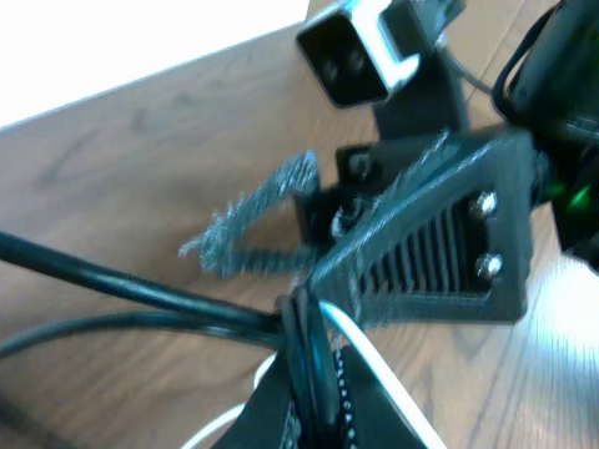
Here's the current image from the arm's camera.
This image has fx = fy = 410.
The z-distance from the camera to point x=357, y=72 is 169 mm.
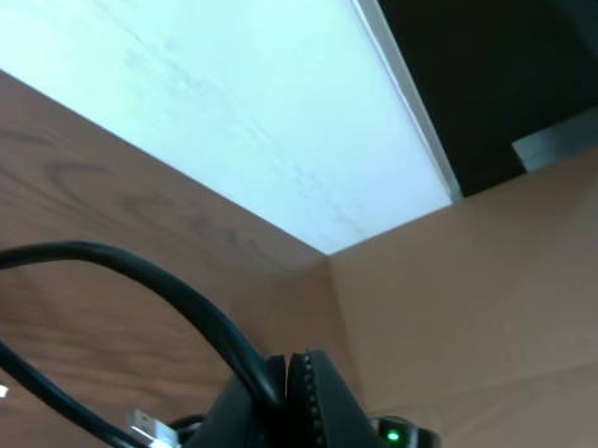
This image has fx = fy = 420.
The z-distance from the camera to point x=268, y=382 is 76 mm.
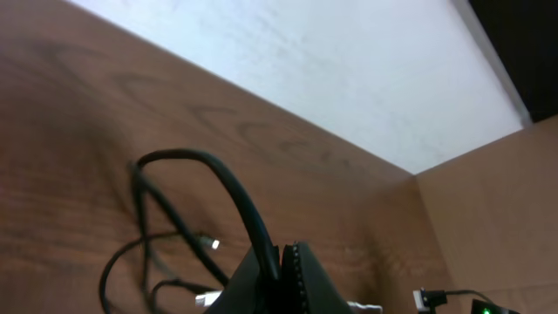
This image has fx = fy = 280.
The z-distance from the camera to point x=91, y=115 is 346 mm.
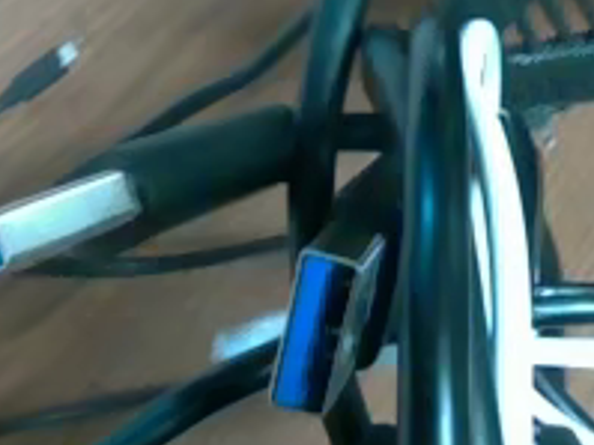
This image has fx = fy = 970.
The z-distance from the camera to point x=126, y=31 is 411 mm.
